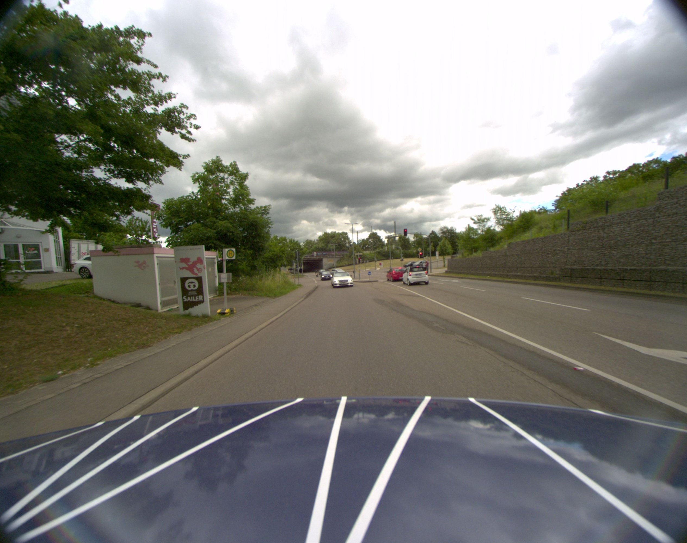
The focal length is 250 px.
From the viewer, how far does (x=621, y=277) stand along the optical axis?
10462 millimetres

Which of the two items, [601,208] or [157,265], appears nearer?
[157,265]

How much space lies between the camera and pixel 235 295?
50.0ft

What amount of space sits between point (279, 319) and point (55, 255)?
25.1 m

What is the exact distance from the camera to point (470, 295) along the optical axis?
1302cm

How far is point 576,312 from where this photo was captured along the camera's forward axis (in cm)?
786

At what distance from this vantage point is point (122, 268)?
9938 mm

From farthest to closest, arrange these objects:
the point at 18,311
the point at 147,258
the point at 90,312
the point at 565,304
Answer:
the point at 147,258 > the point at 565,304 > the point at 90,312 > the point at 18,311

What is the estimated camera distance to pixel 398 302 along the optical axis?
1192 cm

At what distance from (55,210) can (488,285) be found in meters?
20.0

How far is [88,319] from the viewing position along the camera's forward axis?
613cm

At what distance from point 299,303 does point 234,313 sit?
3993 millimetres

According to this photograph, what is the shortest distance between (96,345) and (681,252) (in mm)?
17681

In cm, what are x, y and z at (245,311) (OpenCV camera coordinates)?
(-428, 176, 1088)

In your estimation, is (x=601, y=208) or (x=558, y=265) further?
(x=601, y=208)

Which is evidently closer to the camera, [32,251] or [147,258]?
[147,258]

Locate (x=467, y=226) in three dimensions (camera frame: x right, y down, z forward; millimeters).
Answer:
(15048, -5451, 30107)

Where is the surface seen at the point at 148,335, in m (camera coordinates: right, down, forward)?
(-4.93, 1.63, 6.26)

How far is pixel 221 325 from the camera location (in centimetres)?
828

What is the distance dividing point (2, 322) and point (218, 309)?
6480 mm

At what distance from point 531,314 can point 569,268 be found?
862 centimetres

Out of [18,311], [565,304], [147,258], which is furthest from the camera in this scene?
[147,258]

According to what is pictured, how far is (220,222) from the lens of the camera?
627 inches
